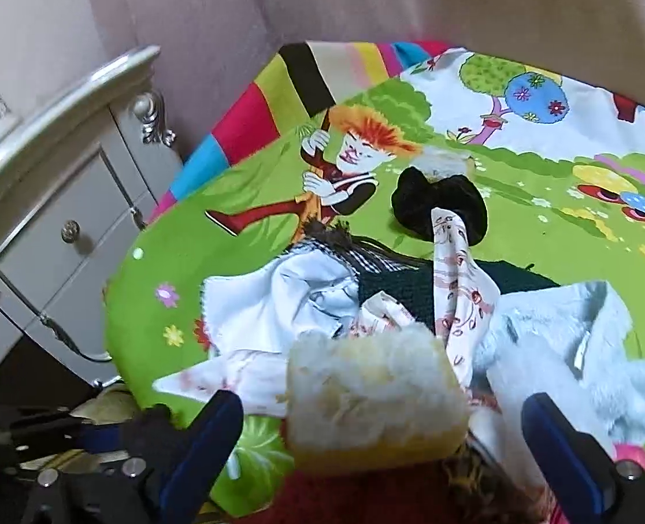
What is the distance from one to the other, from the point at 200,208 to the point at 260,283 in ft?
0.469

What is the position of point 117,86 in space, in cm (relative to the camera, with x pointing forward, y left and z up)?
(35.9, 27.0, 22.3)

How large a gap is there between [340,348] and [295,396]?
0.024m

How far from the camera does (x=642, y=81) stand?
11.09 inches

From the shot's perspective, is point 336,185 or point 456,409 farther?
point 336,185

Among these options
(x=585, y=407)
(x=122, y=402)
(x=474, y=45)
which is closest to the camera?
(x=585, y=407)

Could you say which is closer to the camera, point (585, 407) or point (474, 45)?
point (585, 407)

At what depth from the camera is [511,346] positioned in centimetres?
12.8

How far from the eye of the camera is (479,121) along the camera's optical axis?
438mm

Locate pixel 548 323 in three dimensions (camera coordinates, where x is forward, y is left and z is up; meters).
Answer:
(0.168, -0.125, -0.033)

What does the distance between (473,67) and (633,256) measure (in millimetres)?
383

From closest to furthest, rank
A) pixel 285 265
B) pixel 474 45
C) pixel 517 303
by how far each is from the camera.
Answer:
pixel 517 303 < pixel 285 265 < pixel 474 45

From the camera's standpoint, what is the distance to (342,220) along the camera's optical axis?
33.3 cm

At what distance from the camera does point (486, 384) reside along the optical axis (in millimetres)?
142

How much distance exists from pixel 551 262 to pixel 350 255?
171 millimetres

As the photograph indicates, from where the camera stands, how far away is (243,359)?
159mm

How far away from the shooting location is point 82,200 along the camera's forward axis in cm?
38.5

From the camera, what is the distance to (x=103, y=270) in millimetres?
436

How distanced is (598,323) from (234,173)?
0.327 meters

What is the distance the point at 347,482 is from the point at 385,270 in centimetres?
12.9

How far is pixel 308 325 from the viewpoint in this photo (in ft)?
0.658

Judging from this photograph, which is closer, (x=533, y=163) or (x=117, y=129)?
(x=533, y=163)

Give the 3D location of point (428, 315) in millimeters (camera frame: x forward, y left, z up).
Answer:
(187, -58, -29)
